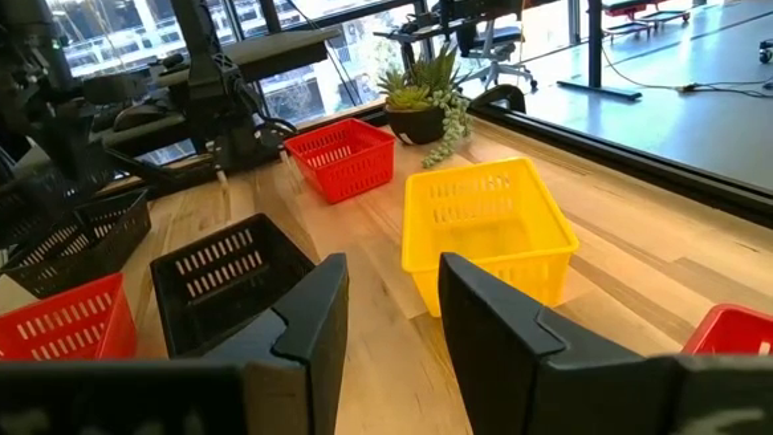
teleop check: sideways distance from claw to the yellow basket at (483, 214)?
Probably 11.0 centimeters right.
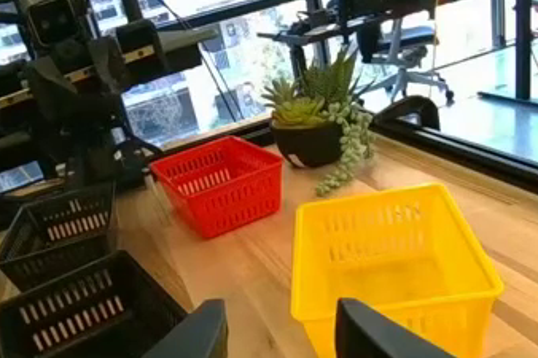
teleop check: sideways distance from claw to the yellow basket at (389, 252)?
Probably 11.0 centimeters right.
